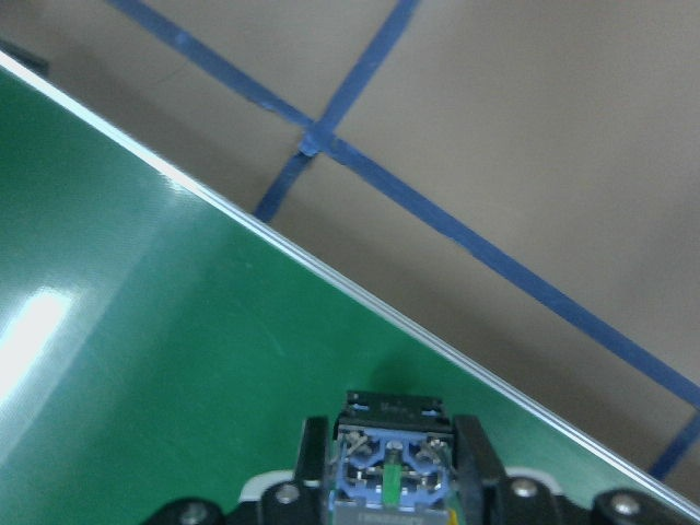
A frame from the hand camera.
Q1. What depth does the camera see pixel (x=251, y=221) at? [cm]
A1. The depth is 18.3 cm.

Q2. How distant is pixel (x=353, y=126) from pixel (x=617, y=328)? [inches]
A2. I'd say 6.5 in.

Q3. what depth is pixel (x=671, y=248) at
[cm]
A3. Maybe 24.9 cm.

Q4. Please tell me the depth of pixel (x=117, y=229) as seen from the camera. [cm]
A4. 18.1 cm or so.

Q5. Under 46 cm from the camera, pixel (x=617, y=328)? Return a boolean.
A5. True

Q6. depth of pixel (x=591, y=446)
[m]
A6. It's roughly 0.189 m from the lens.

